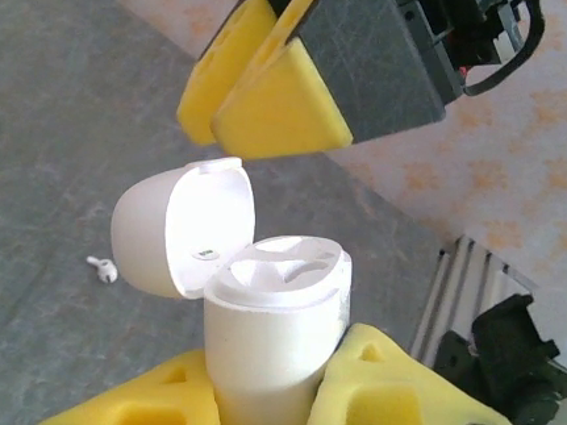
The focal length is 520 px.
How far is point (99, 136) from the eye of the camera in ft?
1.879

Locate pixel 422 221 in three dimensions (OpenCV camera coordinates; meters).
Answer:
(0.214, 0.013, 0.808)

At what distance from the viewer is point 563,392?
0.437 meters

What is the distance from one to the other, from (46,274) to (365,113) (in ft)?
1.216

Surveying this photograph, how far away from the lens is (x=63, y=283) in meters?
0.434

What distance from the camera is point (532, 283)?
2.531 ft

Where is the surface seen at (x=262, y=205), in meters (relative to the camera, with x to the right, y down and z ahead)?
(-0.026, -0.009, 0.620)

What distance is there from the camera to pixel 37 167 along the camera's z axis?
0.501 m

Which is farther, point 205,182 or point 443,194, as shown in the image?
point 443,194

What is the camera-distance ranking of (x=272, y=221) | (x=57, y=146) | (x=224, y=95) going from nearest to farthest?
(x=224, y=95)
(x=57, y=146)
(x=272, y=221)

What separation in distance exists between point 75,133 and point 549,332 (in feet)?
1.621

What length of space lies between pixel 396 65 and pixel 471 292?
0.603 metres

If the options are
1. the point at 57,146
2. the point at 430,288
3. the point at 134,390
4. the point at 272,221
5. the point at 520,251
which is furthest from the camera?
the point at 520,251

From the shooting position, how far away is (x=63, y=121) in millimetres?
561

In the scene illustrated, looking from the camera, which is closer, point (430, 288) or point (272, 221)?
point (272, 221)

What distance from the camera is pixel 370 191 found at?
0.753 metres

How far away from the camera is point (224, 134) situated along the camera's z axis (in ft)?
0.504

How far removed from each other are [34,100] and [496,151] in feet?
1.944

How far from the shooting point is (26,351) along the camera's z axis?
383 mm

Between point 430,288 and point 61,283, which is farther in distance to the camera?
point 430,288

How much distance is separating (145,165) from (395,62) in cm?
46.9

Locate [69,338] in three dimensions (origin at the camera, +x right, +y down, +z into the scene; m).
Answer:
(-0.168, 0.099, 0.404)

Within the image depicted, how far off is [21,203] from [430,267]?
496 mm
